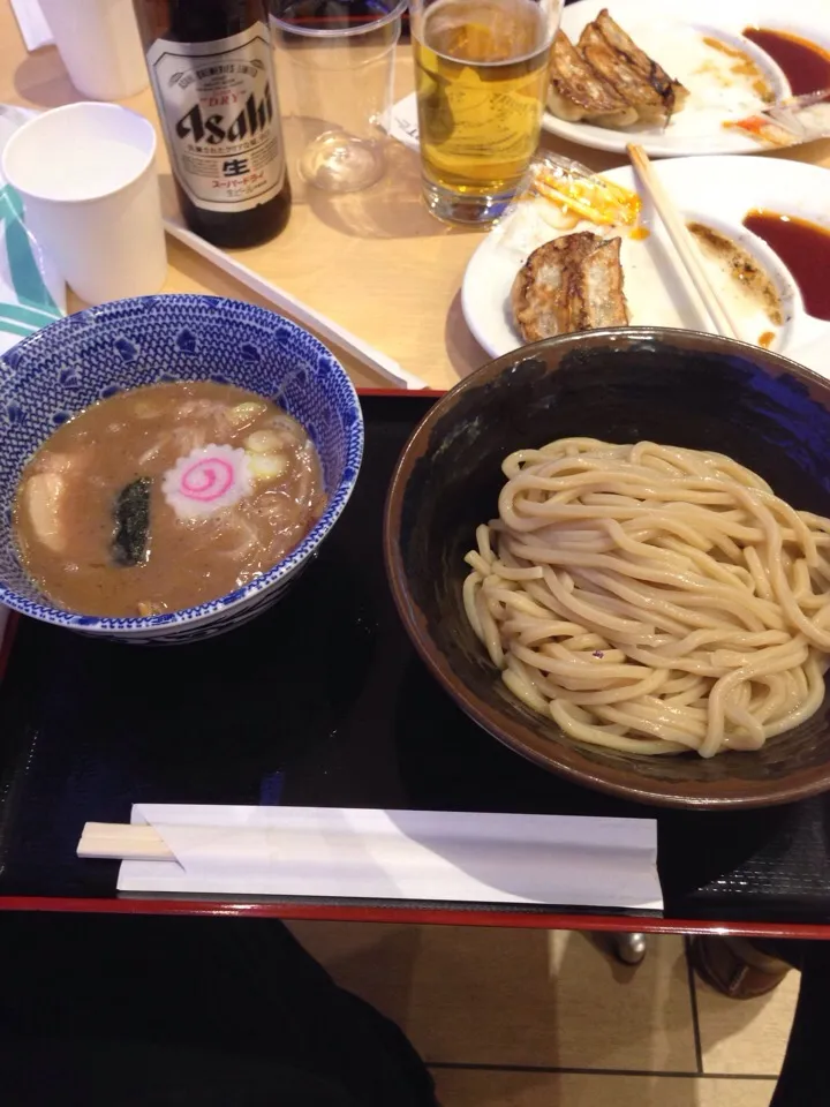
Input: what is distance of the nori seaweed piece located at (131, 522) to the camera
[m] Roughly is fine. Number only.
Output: 0.50
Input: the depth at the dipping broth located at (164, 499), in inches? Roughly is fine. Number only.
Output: 20
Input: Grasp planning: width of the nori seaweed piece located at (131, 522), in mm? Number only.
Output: 14
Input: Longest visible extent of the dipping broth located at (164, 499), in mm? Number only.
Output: 127
